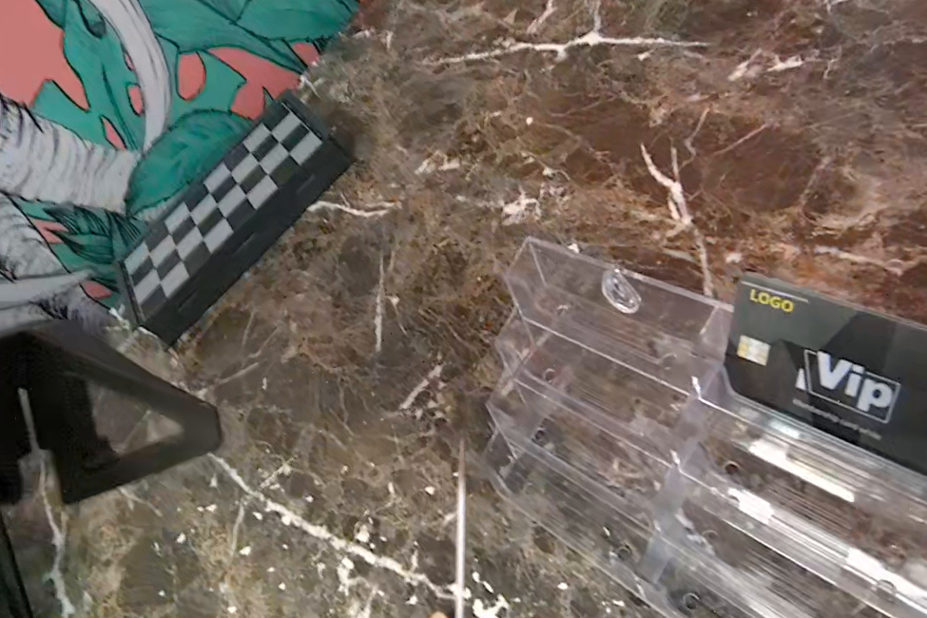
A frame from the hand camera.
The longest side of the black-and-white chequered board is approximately twenty-four centimetres.
